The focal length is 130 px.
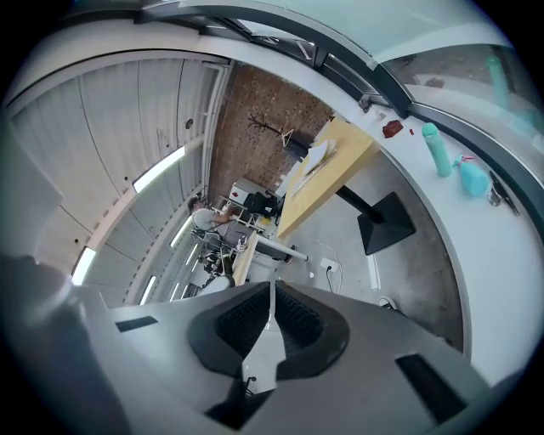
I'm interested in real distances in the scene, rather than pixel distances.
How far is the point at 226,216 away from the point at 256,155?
6.984 ft

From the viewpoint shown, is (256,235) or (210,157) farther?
(210,157)

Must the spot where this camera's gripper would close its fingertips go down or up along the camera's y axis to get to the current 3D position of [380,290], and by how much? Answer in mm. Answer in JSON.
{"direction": "down", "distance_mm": 417}

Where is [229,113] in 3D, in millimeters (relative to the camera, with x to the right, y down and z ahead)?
(-1004, -2400, 2357)

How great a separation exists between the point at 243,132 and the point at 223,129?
0.529 metres

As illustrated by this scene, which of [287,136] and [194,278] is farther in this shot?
[194,278]

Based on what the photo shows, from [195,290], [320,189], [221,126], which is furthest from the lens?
[195,290]

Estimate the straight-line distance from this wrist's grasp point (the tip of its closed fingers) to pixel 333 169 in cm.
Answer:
45.9

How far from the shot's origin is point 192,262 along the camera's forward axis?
15.800ft

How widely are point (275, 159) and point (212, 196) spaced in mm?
2991

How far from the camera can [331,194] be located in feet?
1.405

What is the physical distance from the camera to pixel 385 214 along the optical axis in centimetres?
80.4

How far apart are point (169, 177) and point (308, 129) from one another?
129.57 inches

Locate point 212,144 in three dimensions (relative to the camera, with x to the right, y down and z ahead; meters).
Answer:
(-1.606, -1.971, 2.915)

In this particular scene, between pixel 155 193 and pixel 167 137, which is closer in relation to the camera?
pixel 167 137

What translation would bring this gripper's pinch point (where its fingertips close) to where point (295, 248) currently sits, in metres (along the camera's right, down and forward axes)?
(0.353, 0.411, 1.873)

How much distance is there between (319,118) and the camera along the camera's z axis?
212.4cm

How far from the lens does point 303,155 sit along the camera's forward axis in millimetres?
2551

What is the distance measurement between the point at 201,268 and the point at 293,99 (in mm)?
6543

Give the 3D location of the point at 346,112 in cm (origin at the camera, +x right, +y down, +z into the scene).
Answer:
(88.2, -128.9, 116.9)

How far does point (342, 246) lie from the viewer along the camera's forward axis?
1.144 m

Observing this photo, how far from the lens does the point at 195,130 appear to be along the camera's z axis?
2.462 meters

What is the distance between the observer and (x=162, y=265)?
3.590m

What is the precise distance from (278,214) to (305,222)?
1300 millimetres

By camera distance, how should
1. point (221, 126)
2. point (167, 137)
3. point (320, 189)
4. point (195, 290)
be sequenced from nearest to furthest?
point (320, 189)
point (167, 137)
point (221, 126)
point (195, 290)

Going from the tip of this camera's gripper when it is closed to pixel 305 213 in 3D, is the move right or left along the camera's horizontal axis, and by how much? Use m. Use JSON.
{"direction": "right", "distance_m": 0.141}

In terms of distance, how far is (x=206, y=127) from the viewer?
2.314 metres
